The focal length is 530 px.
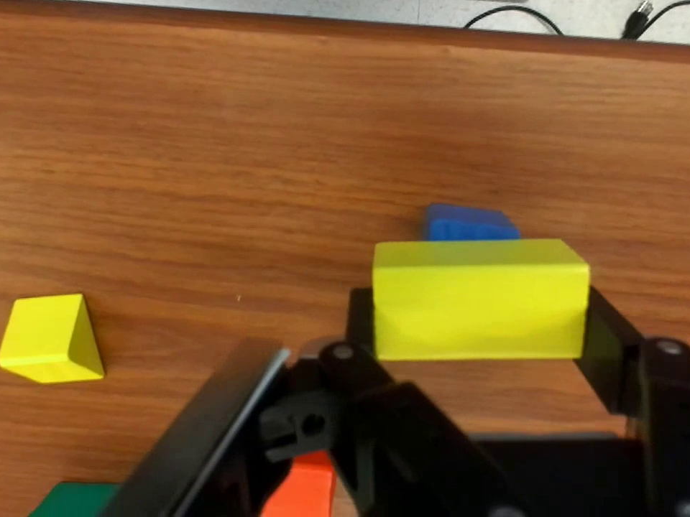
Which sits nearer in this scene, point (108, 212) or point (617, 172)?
point (617, 172)

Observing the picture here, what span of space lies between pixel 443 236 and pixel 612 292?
0.081 meters

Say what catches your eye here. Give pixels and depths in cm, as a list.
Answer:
- blue block [470,223]: 17.5 cm

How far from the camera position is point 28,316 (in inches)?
9.05

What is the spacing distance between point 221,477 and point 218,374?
29 millimetres

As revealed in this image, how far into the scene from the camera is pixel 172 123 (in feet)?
0.683

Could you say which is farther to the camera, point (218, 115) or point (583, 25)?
point (583, 25)

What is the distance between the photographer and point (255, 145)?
0.676 feet

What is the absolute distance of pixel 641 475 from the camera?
0.266ft

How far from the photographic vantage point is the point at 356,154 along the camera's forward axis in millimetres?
202

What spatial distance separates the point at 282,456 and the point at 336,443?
1.2 centimetres

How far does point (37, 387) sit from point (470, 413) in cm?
19.4

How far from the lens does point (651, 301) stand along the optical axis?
0.661ft

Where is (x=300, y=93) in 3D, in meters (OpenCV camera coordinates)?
(-0.016, -0.061, 0.198)

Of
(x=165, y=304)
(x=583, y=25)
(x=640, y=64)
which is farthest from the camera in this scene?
(x=583, y=25)

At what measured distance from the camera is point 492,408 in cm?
22.5

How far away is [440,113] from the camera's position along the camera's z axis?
19.3 cm

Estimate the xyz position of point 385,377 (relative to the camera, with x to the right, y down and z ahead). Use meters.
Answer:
(0.009, 0.025, 0.110)
